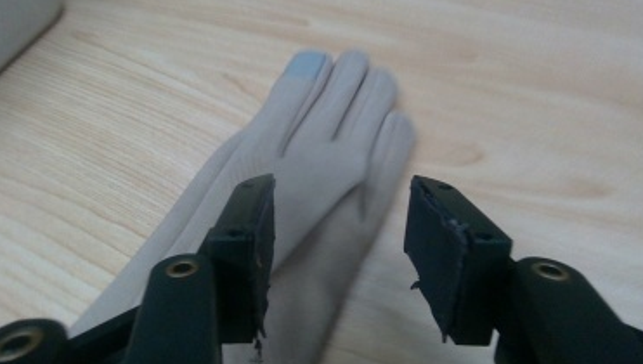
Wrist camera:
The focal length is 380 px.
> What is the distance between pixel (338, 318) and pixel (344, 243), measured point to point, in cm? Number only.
2.8
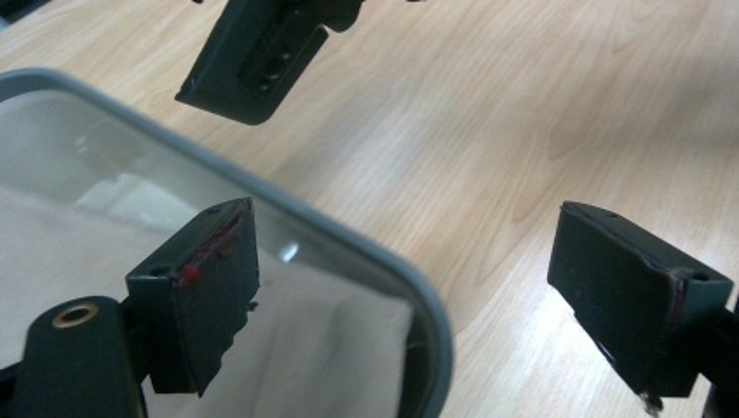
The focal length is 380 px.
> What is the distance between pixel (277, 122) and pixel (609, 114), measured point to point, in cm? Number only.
24.8
